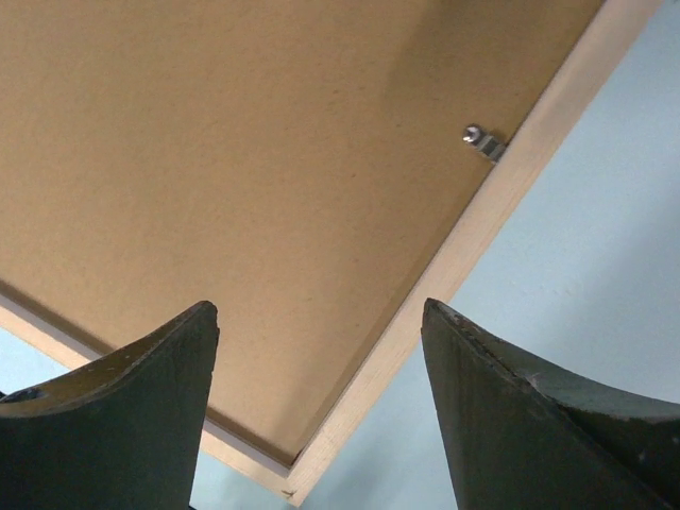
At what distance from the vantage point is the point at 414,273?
227 mm

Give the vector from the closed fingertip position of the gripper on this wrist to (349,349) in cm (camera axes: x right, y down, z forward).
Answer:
(1.2, 3.3, 9.8)

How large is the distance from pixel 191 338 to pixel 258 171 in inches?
4.89

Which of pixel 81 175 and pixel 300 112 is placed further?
pixel 81 175

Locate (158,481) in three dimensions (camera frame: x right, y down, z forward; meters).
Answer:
(-0.038, 0.047, 0.093)

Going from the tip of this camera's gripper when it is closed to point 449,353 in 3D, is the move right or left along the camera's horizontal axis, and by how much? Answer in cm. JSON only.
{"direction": "right", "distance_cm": 3.5}

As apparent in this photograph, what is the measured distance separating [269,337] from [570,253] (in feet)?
0.52

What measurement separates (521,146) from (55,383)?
178 mm

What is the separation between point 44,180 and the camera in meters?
0.25

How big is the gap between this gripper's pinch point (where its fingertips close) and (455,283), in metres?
0.09

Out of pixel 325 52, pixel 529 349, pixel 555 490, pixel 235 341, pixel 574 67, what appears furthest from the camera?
pixel 235 341

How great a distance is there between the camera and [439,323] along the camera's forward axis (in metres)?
0.13

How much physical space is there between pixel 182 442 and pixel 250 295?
141mm

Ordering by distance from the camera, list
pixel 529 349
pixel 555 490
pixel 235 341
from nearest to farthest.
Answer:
pixel 555 490
pixel 529 349
pixel 235 341

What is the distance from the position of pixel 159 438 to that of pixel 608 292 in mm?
200

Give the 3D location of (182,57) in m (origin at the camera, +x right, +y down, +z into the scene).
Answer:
(-0.075, -0.093, 0.213)

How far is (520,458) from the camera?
3.04 inches

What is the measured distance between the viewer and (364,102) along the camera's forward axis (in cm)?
20.4

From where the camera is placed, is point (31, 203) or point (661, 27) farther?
point (31, 203)

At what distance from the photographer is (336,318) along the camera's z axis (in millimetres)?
242

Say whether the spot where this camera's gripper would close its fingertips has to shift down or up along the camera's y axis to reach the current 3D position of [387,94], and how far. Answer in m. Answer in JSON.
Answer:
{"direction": "up", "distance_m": 0.088}

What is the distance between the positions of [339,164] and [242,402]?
0.508ft

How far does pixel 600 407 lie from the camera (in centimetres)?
6.6

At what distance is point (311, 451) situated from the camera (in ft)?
0.87

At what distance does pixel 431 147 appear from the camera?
206 mm

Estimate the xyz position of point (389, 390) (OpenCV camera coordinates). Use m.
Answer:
(0.027, 0.074, 0.251)

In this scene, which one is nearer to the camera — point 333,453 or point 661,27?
point 661,27
